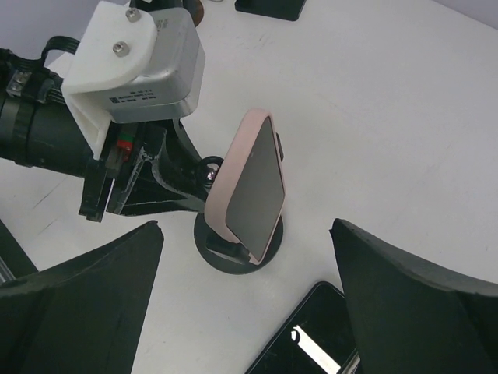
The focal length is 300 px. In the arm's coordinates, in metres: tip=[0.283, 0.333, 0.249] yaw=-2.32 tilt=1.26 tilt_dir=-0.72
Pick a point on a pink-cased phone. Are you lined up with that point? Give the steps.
Pink-cased phone: pixel (223, 187)
Going straight down, the gripper lands at: (270, 277)
Gap right in the picture ≈ -0.018 m
Gap up in the picture ≈ 0.032 m
Picture right, in the arm's axes = (cos(yaw), sin(yaw)) = (cos(-2.32), sin(-2.32)) = (-0.681, -0.732)
Picture up, in the arm's axes = (-sin(yaw), cos(yaw)) = (0.732, -0.681)
Move = gap right × picture right + gap up × picture up = -0.018 × (-0.681, -0.732) + 0.032 × (0.732, -0.681) = (0.036, -0.009) m
Target = tip + move = (0.283, 0.333) + (0.036, -0.009) = (0.319, 0.324) m
Distance to move = √(0.036² + (-0.009)²) = 0.037 m
Lined up (within 0.02 m)? 0.037 ≥ 0.02, so no
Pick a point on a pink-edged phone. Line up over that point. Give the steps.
Pink-edged phone: pixel (244, 202)
Going straight down, the gripper lands at: (270, 277)
Gap right in the picture ≈ -0.009 m
Gap up in the picture ≈ 0.033 m
Picture right, in the arm's axes = (cos(yaw), sin(yaw)) = (cos(-2.32), sin(-2.32)) = (-0.681, -0.732)
Picture up, in the arm's axes = (-sin(yaw), cos(yaw)) = (0.732, -0.681)
Move = gap right × picture right + gap up × picture up = -0.009 × (-0.681, -0.732) + 0.033 × (0.732, -0.681) = (0.030, -0.016) m
Target = tip + move = (0.283, 0.333) + (0.030, -0.016) = (0.313, 0.317) m
Distance to move = √(0.030² + (-0.016)²) = 0.034 m
Lined up already (within 0.02 m)? 0.034 ≥ 0.02, so no
